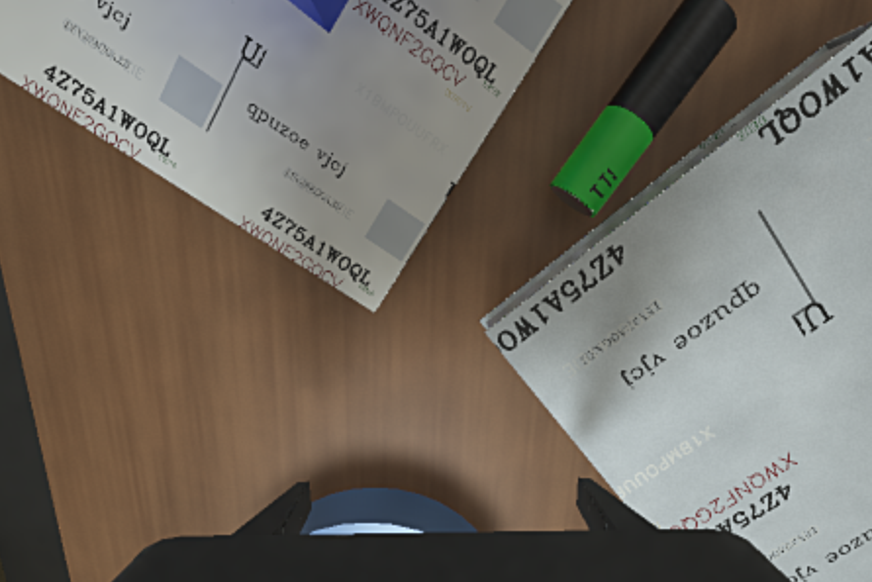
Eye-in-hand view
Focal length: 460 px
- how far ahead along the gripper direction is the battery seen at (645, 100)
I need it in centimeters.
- 1.7 centimeters
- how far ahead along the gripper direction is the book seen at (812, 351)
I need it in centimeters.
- 1.7 centimeters
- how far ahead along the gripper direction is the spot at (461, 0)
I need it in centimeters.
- 1.9 centimeters
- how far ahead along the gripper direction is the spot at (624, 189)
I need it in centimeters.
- 3.6 centimeters
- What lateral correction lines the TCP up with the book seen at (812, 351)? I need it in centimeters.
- 12.4 centimeters to the right
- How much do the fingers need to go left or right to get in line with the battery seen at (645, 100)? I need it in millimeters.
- 60 millimeters to the right
